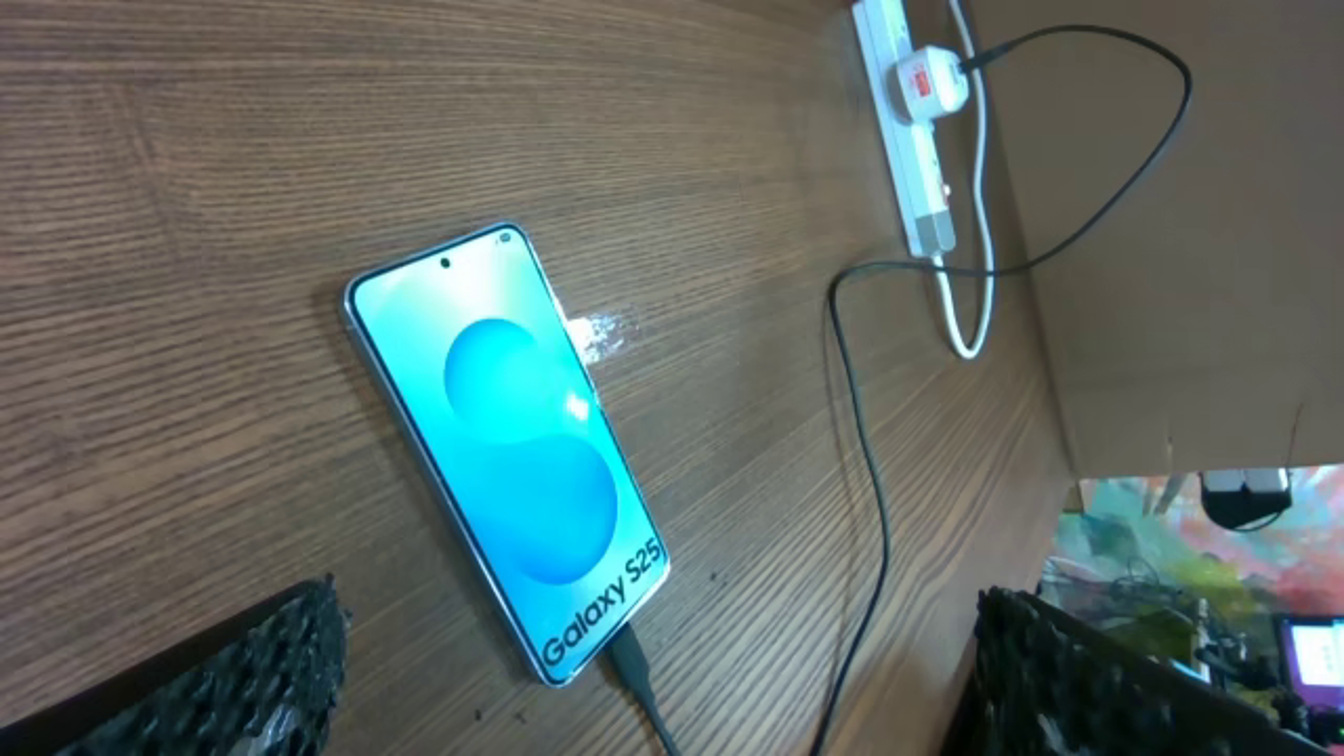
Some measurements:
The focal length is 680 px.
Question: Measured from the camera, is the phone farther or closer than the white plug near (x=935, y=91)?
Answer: Closer

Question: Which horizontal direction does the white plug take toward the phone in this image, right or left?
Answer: Left

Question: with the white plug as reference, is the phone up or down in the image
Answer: Down

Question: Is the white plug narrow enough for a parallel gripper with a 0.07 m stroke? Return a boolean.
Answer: True

